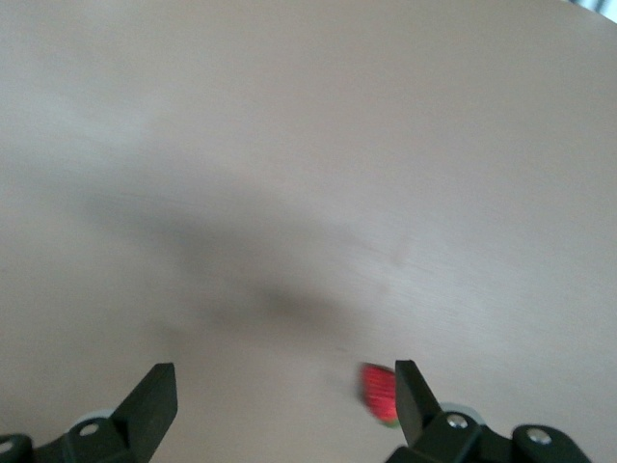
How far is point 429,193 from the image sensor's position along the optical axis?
0.829ft

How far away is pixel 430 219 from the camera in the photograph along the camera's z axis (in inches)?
9.93

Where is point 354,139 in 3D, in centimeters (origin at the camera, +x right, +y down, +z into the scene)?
(3.0, -6.4, 25.5)

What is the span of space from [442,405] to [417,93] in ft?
0.692

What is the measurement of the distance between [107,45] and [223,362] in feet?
0.778

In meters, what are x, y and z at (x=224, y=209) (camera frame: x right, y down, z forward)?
(-0.060, -0.016, 0.257)

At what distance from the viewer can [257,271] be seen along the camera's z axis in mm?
255

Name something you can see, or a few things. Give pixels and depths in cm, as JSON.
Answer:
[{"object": "strawberry", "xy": [380, 394], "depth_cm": 23.1}]

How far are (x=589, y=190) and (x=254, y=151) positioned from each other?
0.751ft

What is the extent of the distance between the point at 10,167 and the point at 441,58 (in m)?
0.311

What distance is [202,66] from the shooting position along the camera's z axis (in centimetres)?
26.0

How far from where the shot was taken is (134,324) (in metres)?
0.255

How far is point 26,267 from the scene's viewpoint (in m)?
0.258

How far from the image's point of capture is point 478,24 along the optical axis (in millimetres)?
255

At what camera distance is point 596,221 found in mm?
249
